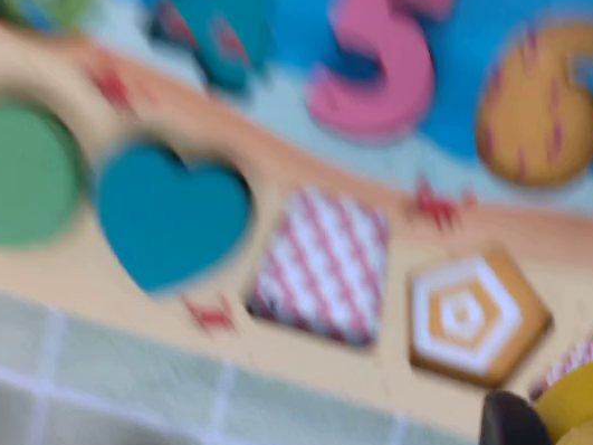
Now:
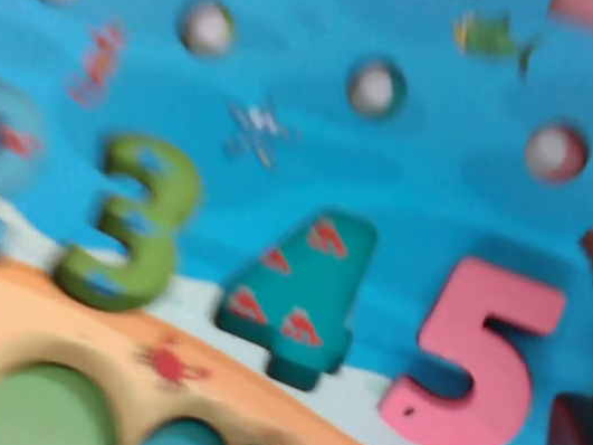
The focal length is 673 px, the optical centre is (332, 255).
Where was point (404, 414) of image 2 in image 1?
[329, 112]
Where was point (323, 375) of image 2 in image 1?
[257, 87]
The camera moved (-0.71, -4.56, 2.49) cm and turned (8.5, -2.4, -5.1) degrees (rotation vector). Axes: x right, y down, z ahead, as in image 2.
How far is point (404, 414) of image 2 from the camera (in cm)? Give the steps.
In image 1: (329, 112)
Lens distortion: small
Without the rotation = (329, 112) rotated by (-8.5, 2.4, 5.1) degrees = (365, 215)
Parallax in y = 215 - 414 = -199 px
Pixels from centre = 215 - 255 = -40 px
Depth = (focal length · move down - pixels from centre · move ahead) / parallax = (673 · (-4.56) - (-40) · 2.49) / (-199) = (-3068.88 - (-99.6)) / (-199) = -2969.28 / (-199) = 14.9 cm
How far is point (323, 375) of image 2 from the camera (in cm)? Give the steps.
In image 1: (257, 87)
Lens distortion: small
Without the rotation = (257, 87) rotated by (-8.5, 2.4, 5.1) degrees = (297, 186)
Parallax in y = 186 - 375 = -189 px
Pixels from centre = 186 - 255 = -69 px
Depth = (focal length · move down - pixels from centre · move ahead) / parallax = (673 · (-4.56) - (-69) · 2.49) / (-189) = (-3068.88 - (-171.81)) / (-189) = -2897.07 / (-189) = 15.3 cm
